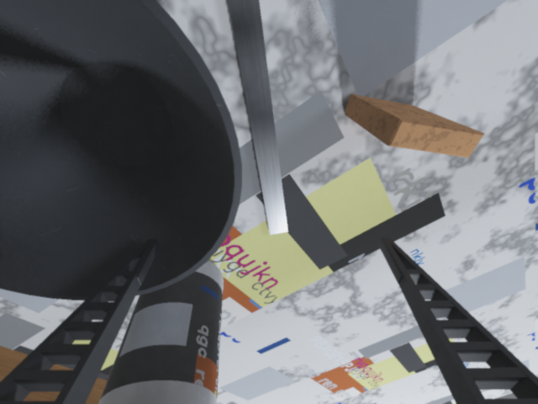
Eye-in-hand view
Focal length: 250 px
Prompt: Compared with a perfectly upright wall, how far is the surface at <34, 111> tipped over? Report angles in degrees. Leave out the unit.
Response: 32

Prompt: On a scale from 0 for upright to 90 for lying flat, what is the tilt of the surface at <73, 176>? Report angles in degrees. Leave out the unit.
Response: 32

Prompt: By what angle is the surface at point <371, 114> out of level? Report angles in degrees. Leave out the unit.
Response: 90

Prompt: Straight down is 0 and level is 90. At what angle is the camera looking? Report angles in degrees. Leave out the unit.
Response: 34

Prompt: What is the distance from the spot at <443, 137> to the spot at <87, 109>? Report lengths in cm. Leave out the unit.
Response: 16.9

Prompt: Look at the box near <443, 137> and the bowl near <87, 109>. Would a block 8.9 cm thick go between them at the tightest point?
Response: No.

